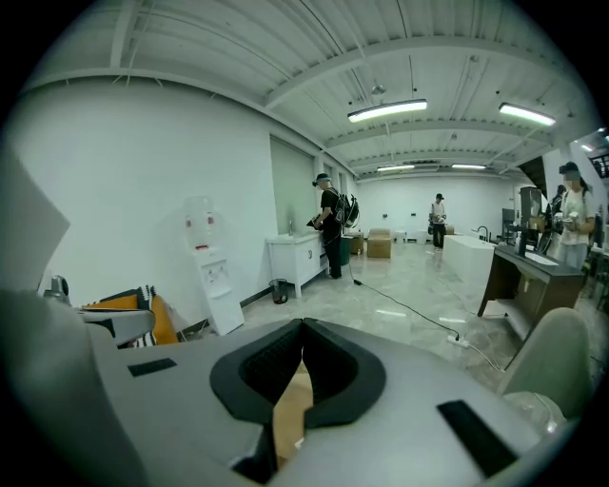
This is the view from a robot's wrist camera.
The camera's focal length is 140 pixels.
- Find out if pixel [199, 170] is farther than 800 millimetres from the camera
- Yep
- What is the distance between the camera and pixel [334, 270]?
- 239.4 centimetres
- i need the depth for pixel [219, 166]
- 136.6 centimetres
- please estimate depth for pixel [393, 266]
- 266.9 centimetres
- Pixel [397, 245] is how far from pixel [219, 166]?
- 520.4 centimetres
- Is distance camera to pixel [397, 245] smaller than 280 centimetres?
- Nope
